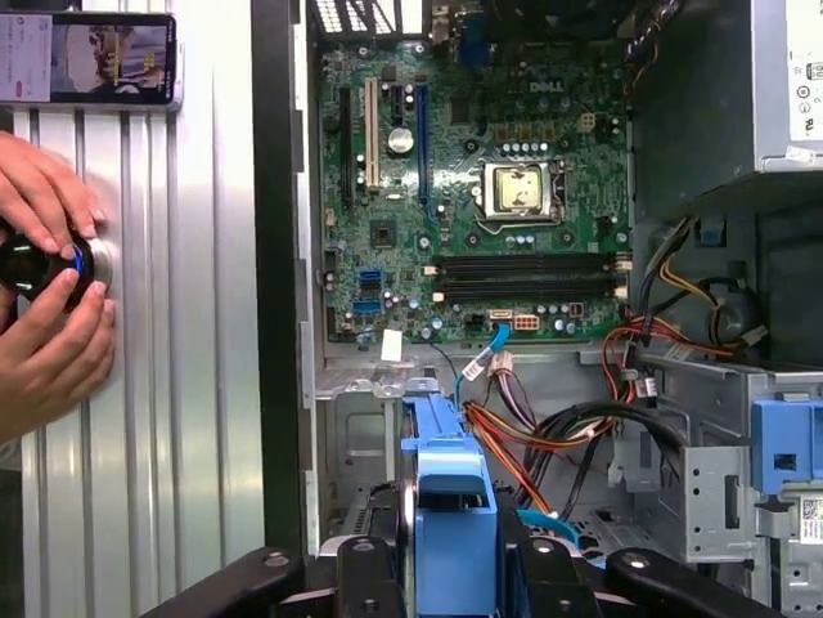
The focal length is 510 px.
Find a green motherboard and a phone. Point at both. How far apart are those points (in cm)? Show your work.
Green motherboard: at (476, 193), depth ≈ 40.5 cm
Phone: at (70, 58), depth ≈ 42.0 cm
Gap in the image plane ≈ 35.7 cm
Depth gap = 42.0 − 40.5 = 1.5 cm
Straight-line distance = √(gap in the image plane² + depth gap²) = √(35.7² + 1.5²) = 35.7 cm
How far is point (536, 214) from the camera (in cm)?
40.3
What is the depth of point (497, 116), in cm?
40.5
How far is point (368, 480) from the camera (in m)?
0.425
